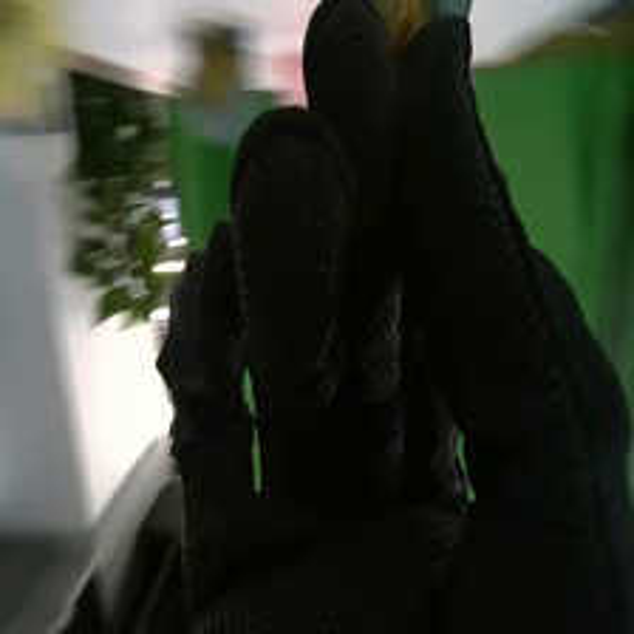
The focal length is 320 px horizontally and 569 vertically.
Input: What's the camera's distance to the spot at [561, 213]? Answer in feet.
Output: 3.8 feet
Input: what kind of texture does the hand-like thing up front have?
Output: it has a fine, bumpy mesh-like texture.
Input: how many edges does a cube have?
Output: a cube has 12 edges.
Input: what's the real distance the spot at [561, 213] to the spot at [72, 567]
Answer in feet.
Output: 12.9 feet
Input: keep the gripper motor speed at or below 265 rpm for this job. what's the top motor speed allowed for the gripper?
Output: 265 rpm
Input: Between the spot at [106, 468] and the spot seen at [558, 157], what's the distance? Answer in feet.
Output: 12.1 feet
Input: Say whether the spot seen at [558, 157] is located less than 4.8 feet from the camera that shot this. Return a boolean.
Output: true
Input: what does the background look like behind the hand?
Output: it's a blurry, bright scene with large green areas, pale surfaces and some leaves on the left.
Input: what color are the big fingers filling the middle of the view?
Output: they're black.
